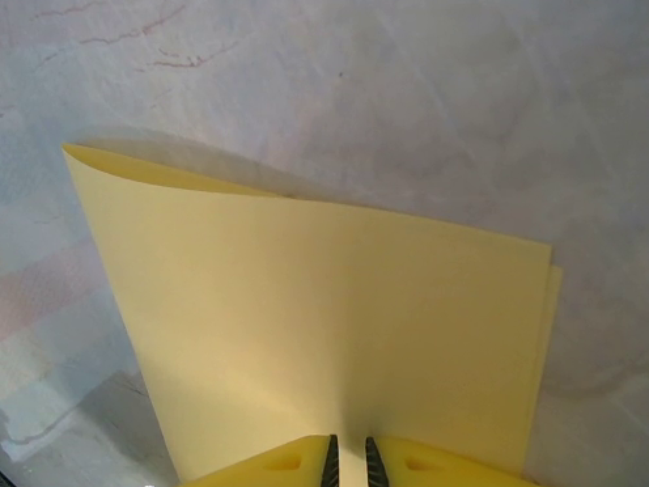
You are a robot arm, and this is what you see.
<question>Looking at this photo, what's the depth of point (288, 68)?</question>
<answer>Somewhere near 6.5 centimetres.</answer>
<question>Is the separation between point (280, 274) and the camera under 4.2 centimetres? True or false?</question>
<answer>false</answer>
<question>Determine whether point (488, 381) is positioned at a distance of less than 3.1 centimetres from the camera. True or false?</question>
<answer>false</answer>
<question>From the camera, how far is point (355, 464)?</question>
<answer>Close to 9.7 centimetres.</answer>
